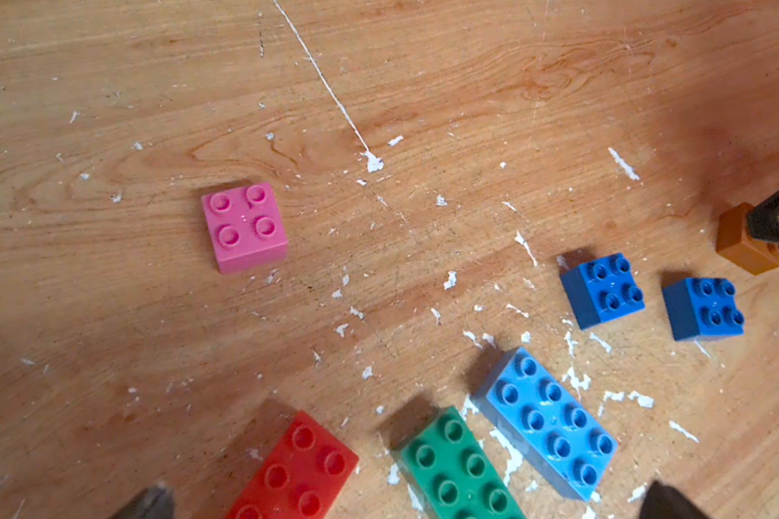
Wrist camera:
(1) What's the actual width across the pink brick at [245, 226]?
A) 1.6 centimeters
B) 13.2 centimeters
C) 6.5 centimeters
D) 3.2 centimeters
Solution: D
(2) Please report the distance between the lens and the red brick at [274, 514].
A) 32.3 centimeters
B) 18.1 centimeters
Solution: B
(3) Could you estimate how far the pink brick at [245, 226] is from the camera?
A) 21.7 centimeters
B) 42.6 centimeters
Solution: A
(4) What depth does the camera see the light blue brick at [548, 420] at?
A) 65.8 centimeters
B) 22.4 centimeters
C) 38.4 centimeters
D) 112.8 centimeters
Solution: B
